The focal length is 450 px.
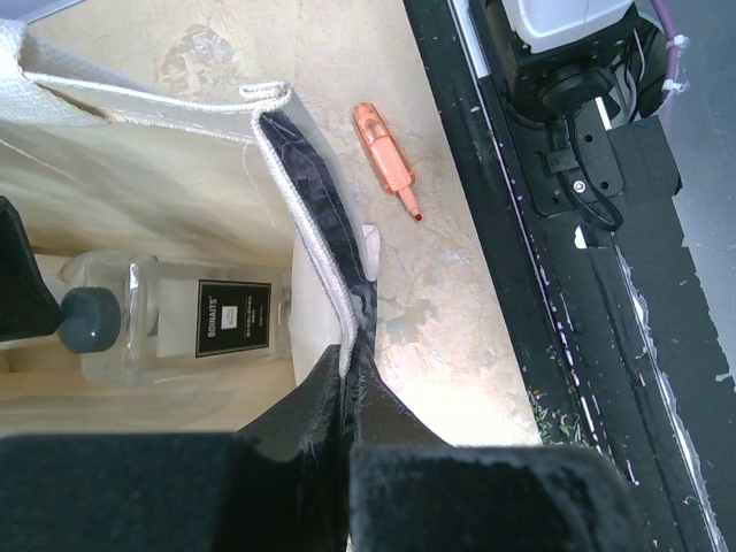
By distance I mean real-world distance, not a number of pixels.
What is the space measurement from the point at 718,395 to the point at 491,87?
305 millimetres

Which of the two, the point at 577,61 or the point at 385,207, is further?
the point at 385,207

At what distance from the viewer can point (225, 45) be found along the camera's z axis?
0.421 m

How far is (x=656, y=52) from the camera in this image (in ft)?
1.167

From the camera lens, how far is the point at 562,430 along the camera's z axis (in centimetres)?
37.1

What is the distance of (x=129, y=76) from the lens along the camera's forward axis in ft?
1.424

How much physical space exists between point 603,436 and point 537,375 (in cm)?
6.8

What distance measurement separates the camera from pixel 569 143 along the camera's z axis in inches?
14.14

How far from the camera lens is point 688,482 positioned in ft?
1.129

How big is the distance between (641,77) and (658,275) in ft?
0.528

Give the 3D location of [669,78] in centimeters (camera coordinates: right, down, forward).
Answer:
(23.8, -16.1, 35.4)

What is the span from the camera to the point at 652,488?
1.147 feet

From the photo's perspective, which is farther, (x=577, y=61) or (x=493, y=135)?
(x=493, y=135)

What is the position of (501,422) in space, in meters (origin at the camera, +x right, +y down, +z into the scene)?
(0.107, 0.119, 0.372)

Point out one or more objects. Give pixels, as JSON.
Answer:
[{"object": "canvas bag", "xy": [301, 207]}]

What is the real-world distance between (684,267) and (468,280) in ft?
0.550

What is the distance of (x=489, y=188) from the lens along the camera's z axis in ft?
1.264

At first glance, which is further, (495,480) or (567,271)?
(567,271)
